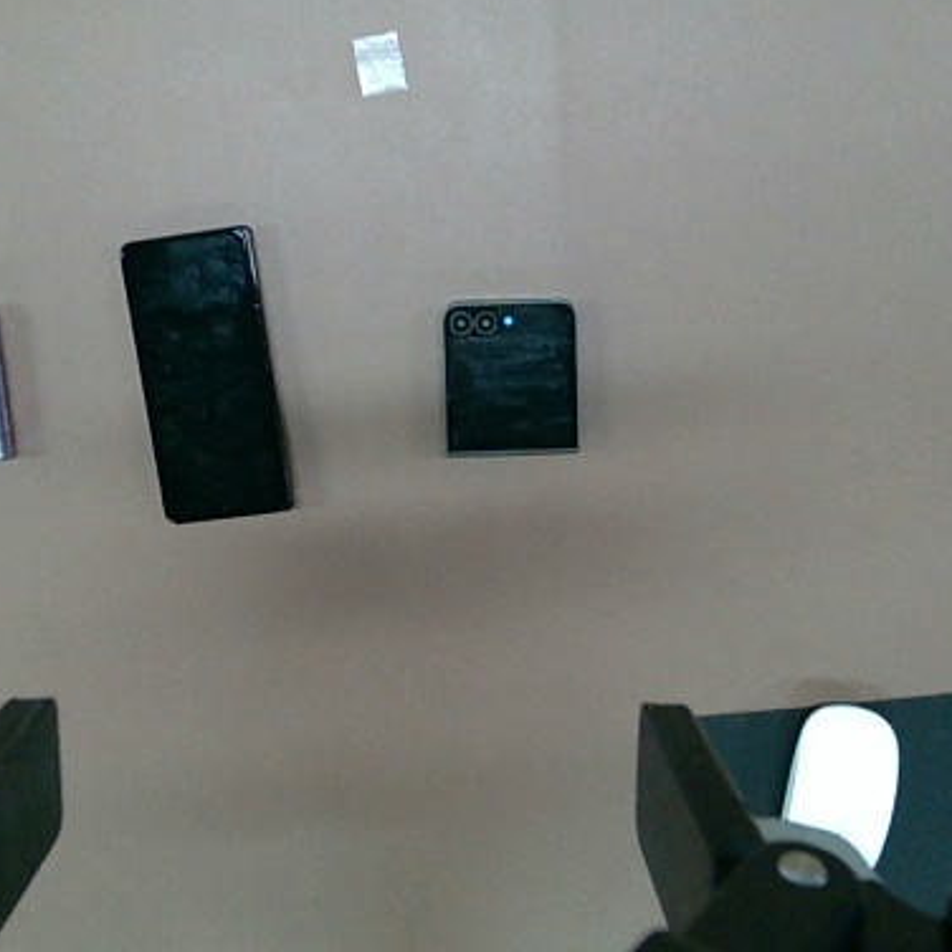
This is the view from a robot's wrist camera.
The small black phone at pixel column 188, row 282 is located 38.9 centimeters from the end effector's fingertips.
